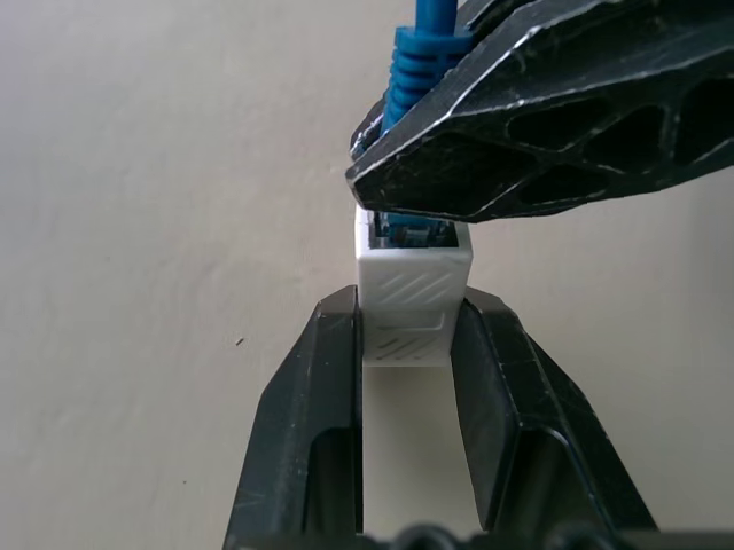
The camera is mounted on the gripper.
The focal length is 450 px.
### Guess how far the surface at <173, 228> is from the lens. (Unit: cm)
approximately 11.2 centimetres

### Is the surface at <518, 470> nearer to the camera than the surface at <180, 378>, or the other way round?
the surface at <518, 470>

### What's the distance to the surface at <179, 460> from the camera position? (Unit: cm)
approximately 9.8 centimetres

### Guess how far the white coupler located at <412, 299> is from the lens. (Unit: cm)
approximately 8.5 centimetres

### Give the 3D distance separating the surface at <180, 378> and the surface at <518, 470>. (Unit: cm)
approximately 7.5 centimetres

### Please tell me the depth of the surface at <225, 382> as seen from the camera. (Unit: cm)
approximately 10.4 centimetres

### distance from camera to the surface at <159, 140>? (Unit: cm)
approximately 11.8 centimetres

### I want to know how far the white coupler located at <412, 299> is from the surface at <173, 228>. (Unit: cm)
approximately 6.4 centimetres

